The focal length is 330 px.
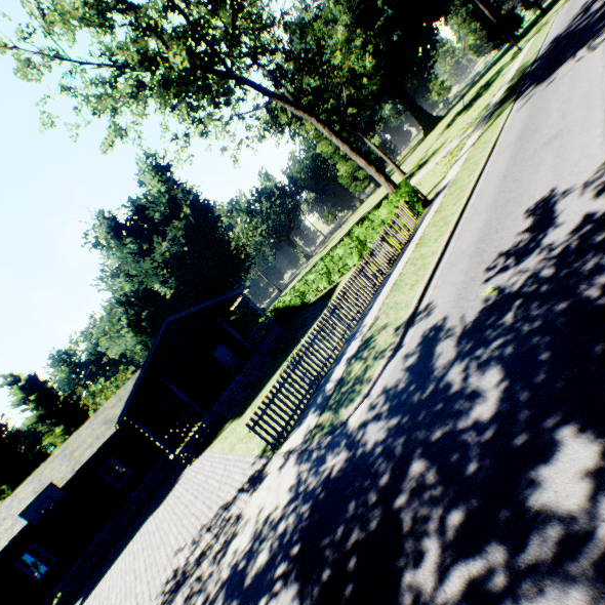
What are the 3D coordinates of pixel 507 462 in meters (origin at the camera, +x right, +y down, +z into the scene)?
(2.38, 1.86, 3.82)

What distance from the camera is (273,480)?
8496 millimetres

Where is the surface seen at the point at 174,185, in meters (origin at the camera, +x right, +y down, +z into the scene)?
(-15.28, -14.15, 39.35)

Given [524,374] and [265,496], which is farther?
[265,496]

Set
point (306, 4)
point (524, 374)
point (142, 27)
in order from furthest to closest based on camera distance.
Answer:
point (306, 4), point (142, 27), point (524, 374)

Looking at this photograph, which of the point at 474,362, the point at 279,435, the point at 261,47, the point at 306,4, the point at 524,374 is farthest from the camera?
the point at 306,4

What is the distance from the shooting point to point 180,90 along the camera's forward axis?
18.6 meters

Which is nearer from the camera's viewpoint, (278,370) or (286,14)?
(278,370)

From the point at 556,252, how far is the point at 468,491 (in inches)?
178

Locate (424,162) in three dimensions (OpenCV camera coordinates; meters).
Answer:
(13.58, -15.64, 35.99)

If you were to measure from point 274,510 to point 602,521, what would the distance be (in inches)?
242

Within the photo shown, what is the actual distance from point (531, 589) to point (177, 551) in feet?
35.9

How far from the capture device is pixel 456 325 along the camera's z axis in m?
6.82

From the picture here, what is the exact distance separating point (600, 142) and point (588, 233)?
12.4ft

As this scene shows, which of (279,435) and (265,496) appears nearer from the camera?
(265,496)

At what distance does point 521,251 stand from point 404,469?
5.05 metres

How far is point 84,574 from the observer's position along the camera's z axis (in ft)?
61.6

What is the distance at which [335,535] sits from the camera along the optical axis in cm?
523

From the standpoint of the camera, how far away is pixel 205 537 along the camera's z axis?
9461mm

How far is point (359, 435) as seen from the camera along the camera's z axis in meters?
6.77

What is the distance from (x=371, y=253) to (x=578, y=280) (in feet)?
31.3

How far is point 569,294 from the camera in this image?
4.88 metres

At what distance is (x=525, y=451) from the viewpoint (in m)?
3.73
